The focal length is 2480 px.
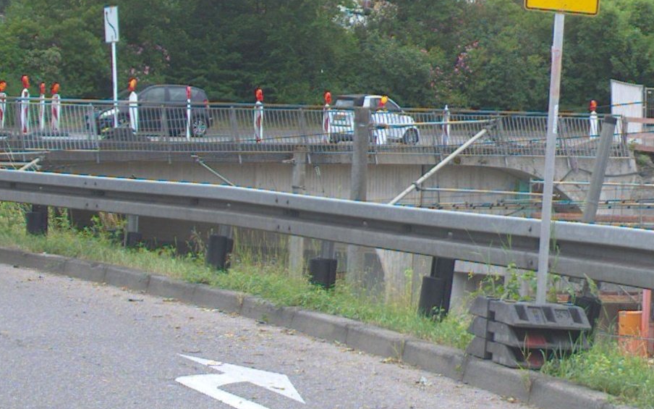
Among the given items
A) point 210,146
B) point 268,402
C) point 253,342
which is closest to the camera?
point 268,402

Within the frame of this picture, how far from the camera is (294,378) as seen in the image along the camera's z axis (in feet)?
45.0

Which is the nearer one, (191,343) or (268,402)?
(268,402)

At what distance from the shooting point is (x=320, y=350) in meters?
15.1

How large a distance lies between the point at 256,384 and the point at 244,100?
208ft

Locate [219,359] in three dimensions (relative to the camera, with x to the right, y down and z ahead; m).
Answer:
(-0.63, 0.91, 14.65)

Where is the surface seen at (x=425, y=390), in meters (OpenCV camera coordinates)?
(0.52, 0.97, 13.06)

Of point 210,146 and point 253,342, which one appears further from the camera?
point 210,146

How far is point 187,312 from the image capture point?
1768 centimetres

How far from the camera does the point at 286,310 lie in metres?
16.6

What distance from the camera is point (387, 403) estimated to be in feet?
41.4

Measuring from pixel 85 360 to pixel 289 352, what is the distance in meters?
1.23

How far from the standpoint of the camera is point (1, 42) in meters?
76.9

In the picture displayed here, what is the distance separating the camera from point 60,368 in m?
14.2

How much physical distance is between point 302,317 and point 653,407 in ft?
17.1

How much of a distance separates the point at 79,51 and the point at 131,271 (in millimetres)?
59015

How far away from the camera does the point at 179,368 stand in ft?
46.6

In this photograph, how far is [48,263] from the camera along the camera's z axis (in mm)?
21700

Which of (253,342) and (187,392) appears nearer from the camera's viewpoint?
(187,392)

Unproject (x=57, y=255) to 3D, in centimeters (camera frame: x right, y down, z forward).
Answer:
(-233, 44, 2164)

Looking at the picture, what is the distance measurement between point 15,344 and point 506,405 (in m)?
3.95

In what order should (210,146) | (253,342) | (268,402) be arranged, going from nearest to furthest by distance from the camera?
(268,402)
(253,342)
(210,146)

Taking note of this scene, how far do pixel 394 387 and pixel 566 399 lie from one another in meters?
1.39
